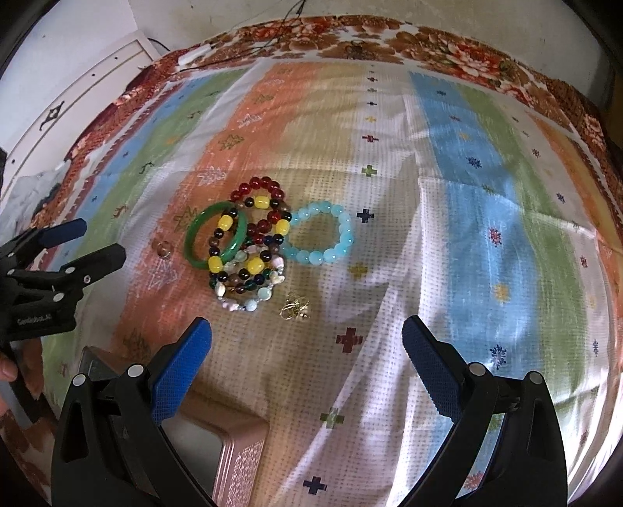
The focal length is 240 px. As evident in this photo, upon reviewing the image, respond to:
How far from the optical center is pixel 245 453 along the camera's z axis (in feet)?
0.32

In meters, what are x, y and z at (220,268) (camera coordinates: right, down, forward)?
(-0.074, 0.011, 0.188)

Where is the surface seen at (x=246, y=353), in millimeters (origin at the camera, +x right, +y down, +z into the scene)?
(-49, 75, 170)

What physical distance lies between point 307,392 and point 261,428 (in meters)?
0.04

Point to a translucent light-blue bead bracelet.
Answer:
(328, 236)

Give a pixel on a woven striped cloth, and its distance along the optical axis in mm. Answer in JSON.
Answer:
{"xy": [459, 242], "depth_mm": 189}

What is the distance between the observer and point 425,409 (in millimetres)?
132

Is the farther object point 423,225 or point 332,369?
point 423,225

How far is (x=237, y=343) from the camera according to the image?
17.4 centimetres

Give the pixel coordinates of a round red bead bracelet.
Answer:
(260,186)

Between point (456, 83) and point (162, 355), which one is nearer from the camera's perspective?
point (162, 355)

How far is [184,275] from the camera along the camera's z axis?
0.21 meters

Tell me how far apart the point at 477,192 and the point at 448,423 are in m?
0.23

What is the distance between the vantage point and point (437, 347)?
0.269ft

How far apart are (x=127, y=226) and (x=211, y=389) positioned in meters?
0.23

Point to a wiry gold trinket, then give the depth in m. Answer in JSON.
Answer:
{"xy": [294, 308], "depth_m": 0.184}

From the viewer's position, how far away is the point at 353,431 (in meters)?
0.13

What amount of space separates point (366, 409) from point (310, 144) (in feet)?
0.91

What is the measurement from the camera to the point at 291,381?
156 mm

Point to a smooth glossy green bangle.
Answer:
[241, 235]

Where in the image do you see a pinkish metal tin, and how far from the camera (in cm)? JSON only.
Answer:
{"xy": [230, 449], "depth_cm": 8.3}

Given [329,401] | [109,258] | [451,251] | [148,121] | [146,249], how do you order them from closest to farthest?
[109,258] → [329,401] → [451,251] → [146,249] → [148,121]

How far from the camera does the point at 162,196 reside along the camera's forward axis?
0.26 metres
